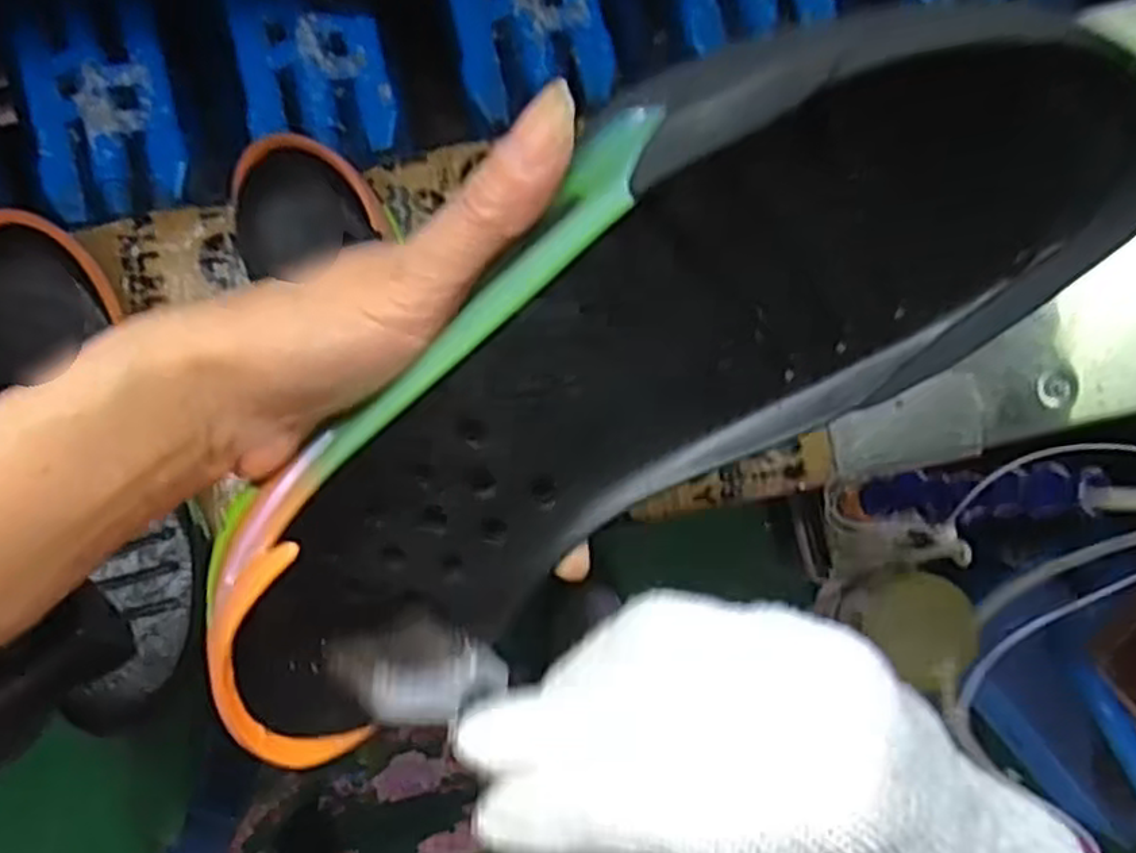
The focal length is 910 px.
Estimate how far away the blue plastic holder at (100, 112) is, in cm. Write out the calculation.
Edge pixels: (74, 7), (120, 216)
Real span: about 13.9 cm
Apparent span = sqrt((120 - 74)^2 + (216 - 7)^2) = 214 px
Distance from the camera = focal length * real span / apparent span = 910 * 13.9 / 214 = 59.1 cm
